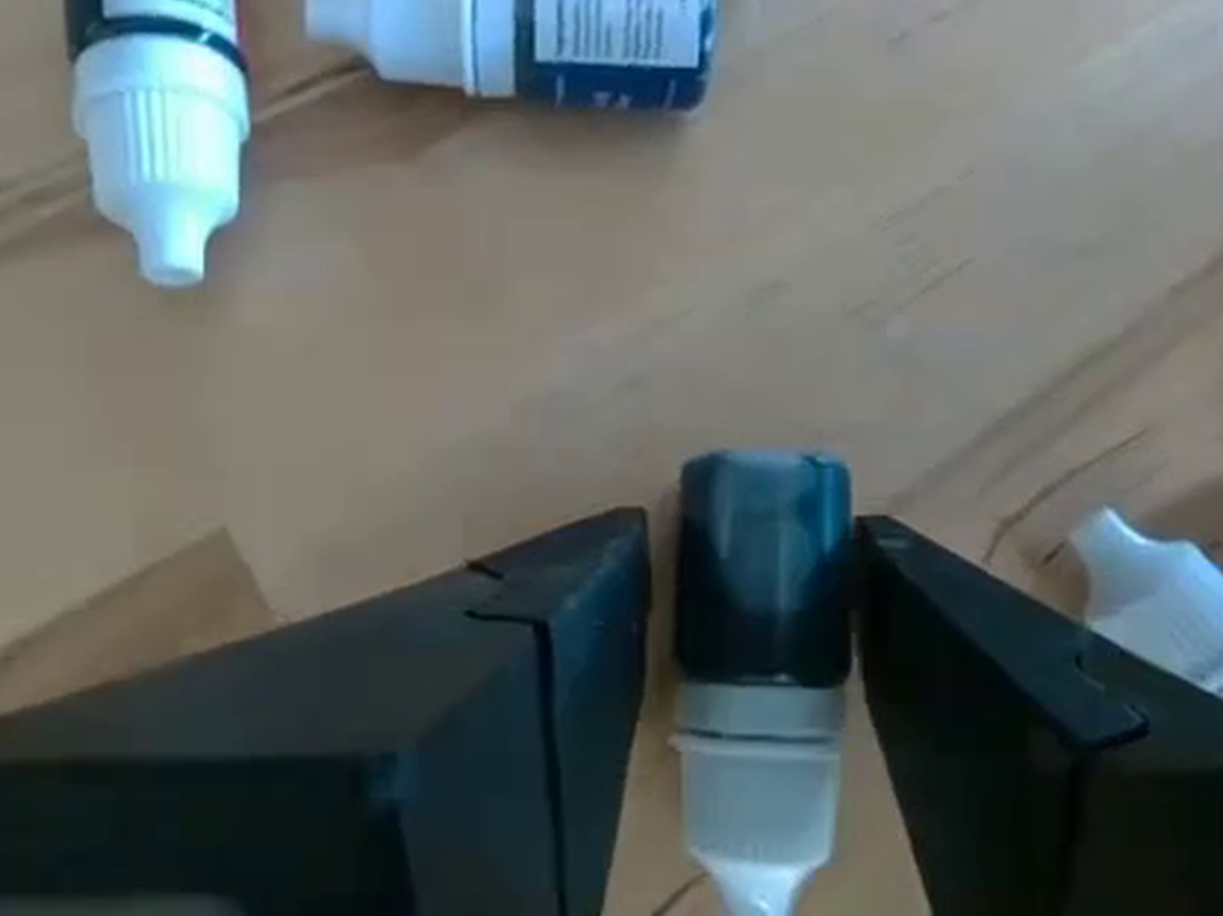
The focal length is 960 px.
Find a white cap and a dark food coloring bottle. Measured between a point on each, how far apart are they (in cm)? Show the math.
White cap: at (163, 116), depth ≈ 10.0 cm
Dark food coloring bottle: at (564, 27), depth ≈ 11.0 cm
Difference across the image ≈ 4.3 cm
Depth difference = 11.0 - 10.0 = 1.0 cm
Straight-line distance = √(difference across the image² + depth difference²) = √(4.3² + 1.0²) = 4.4 cm
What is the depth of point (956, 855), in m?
0.078
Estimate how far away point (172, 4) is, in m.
0.100
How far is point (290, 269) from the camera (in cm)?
11.1
